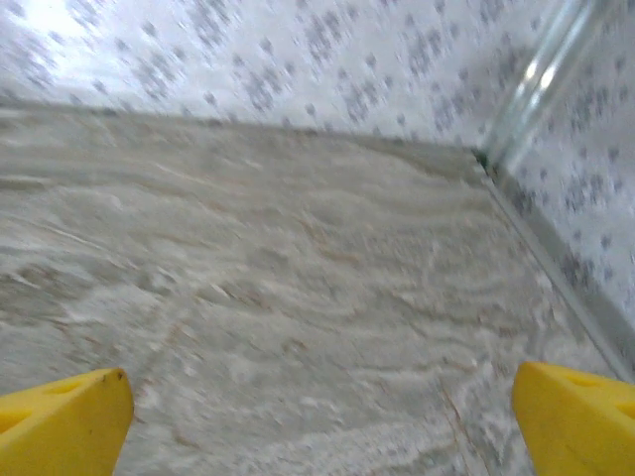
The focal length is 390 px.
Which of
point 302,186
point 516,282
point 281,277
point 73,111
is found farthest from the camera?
point 73,111

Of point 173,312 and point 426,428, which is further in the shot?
point 173,312

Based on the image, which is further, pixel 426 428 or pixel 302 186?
pixel 302 186

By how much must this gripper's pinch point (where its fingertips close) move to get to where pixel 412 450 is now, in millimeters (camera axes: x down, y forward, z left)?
(83, 121, -51)

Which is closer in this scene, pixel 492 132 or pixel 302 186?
pixel 302 186

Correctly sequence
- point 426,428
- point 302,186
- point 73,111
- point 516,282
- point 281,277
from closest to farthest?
point 426,428
point 281,277
point 516,282
point 302,186
point 73,111

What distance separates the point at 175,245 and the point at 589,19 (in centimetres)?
46.3

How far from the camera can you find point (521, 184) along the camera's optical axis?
19.58 inches

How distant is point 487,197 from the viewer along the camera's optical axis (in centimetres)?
41.9

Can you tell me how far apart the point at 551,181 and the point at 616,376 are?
24.8 centimetres

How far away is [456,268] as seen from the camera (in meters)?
0.330

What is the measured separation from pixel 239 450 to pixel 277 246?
0.499ft

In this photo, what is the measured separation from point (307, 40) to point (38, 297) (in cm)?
34.0

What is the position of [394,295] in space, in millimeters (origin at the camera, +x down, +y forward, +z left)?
(43, 295, -57)

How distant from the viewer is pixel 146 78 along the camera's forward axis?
413mm

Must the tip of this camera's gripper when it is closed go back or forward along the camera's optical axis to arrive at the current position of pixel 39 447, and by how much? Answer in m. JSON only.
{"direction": "back", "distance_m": 0.028}

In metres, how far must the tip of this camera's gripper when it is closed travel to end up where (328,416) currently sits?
0.143

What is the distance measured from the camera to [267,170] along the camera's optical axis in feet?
1.256

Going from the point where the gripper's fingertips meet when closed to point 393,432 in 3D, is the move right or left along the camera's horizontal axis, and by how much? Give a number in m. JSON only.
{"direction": "right", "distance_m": 0.041}

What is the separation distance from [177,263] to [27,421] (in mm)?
218

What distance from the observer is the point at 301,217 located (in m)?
0.341

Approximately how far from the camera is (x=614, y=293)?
36.9 cm

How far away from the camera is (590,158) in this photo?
0.401m

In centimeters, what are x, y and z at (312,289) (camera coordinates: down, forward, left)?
(3.7, 28.5, 0.5)

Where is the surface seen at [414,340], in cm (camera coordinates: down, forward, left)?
(7.1, 26.8, -6.6)

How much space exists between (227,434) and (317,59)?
0.374 m

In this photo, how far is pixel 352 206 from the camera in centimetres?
36.4
